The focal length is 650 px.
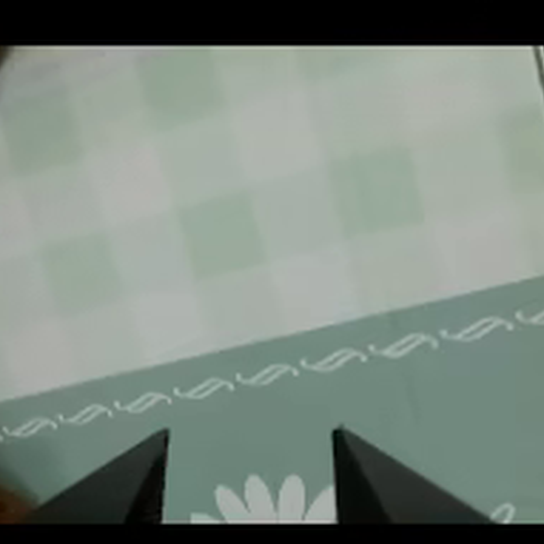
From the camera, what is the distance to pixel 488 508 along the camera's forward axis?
0.329 metres

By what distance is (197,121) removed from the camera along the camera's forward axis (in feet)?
1.096

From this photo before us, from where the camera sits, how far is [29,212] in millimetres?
350

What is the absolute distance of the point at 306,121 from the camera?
32.8cm

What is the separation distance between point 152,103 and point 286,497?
218 millimetres

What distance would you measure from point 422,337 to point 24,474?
24.1 cm

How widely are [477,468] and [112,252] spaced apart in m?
0.220

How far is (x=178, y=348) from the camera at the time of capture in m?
0.345

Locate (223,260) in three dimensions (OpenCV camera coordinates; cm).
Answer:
(-2.5, -0.6, 33.7)

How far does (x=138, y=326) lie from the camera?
0.347m

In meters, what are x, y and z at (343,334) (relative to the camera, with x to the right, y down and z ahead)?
(0.037, 0.032, 0.337)

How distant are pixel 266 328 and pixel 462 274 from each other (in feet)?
0.332

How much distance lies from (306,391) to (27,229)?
0.174 meters

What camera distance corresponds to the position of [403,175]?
321 millimetres

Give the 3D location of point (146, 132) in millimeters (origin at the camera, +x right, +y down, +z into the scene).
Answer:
(-64, -71, 337)

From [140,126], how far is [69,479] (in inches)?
7.96

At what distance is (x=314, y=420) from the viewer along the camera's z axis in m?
0.341

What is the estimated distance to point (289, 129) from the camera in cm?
32.9
